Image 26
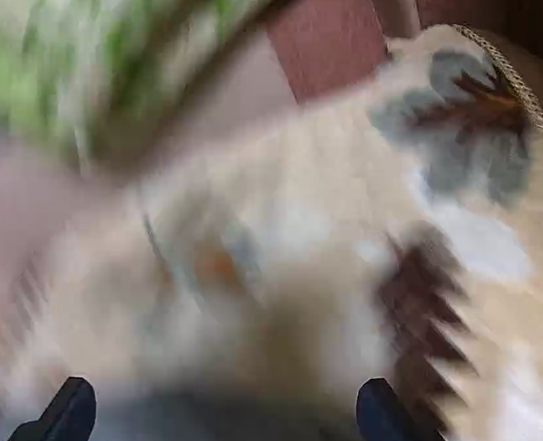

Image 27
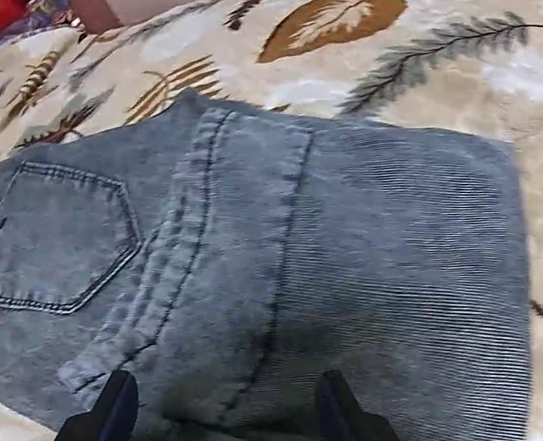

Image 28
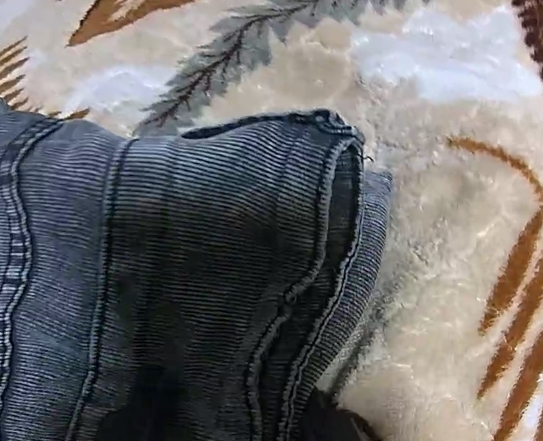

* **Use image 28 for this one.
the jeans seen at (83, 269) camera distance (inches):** 4
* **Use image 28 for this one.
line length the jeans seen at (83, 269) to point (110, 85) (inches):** 6
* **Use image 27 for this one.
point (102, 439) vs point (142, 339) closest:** point (102, 439)
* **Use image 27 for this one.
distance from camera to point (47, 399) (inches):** 7
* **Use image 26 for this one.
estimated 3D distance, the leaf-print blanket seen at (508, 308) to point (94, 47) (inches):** 11
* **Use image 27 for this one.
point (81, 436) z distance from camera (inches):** 3
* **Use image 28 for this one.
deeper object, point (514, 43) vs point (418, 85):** point (514, 43)
